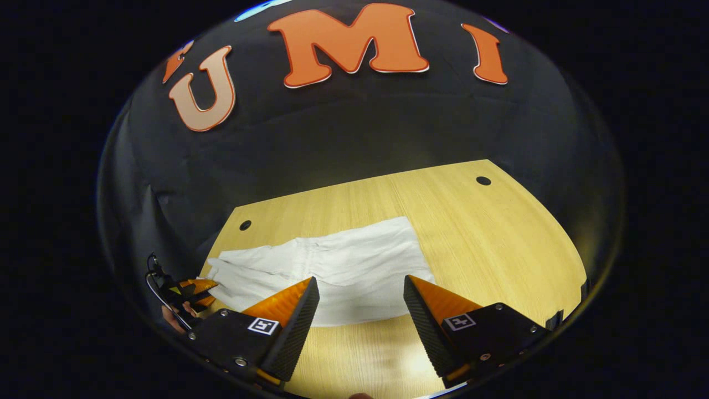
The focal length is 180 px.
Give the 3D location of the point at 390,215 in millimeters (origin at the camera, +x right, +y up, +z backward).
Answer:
(94, -35, -477)

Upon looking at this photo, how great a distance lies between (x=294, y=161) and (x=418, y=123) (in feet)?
1.368

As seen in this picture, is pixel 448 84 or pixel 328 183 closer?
pixel 448 84

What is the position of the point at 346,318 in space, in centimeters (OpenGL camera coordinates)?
(-1.6, -22.7, -24.9)

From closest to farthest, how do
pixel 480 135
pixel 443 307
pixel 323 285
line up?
1. pixel 443 307
2. pixel 323 285
3. pixel 480 135

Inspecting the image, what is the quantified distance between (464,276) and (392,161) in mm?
449

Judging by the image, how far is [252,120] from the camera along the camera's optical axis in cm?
40.7

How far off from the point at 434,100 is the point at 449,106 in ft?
0.182

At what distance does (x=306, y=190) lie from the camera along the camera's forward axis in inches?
26.38

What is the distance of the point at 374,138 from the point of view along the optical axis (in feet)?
1.634

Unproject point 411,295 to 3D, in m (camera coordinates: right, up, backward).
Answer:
(0.045, -0.083, -0.121)

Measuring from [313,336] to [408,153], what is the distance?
2.029 ft

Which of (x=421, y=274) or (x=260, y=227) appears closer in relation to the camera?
(x=421, y=274)

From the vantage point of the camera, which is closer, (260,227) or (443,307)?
(443,307)

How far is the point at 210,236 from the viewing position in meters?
0.634

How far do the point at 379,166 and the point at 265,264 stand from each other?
0.491m

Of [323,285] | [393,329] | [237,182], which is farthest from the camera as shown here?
[237,182]

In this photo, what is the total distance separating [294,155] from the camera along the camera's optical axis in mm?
532

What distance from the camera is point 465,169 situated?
0.552 metres

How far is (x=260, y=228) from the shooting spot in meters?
0.559

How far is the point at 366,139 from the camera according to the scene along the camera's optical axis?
1.640 ft

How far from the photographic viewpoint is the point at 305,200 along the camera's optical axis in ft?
2.066

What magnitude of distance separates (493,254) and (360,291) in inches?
11.85
